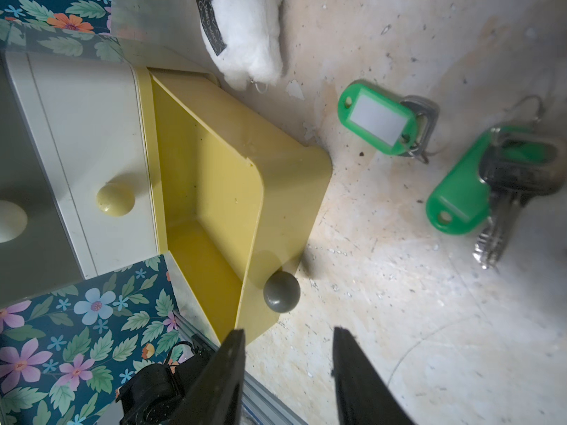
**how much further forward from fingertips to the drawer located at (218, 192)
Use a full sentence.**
Along where the gripper points, the separation between its tips and the drawer located at (218, 192) is 19.9 cm.

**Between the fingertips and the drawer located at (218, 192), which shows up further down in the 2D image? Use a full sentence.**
In the 2D image, the fingertips appear further down.

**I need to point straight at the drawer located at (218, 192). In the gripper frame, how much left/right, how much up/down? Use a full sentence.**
Aligning the claw with the drawer located at (218, 192) in the gripper frame takes 7.7 cm to the left and 2.4 cm down.

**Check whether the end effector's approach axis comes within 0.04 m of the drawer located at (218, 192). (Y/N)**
N

